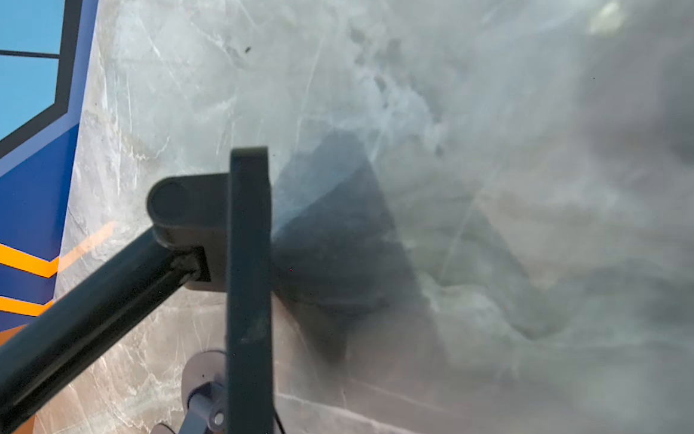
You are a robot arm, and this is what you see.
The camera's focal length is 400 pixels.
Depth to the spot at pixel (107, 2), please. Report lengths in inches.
About 7.4 inches.
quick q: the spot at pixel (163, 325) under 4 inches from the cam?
Nope.
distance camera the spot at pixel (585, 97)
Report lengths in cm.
Roughly 8.4 centimetres from the viewpoint.
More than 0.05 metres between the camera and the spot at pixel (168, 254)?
Yep.
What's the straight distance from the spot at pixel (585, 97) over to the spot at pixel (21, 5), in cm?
About 23.4 centimetres, straight-line.
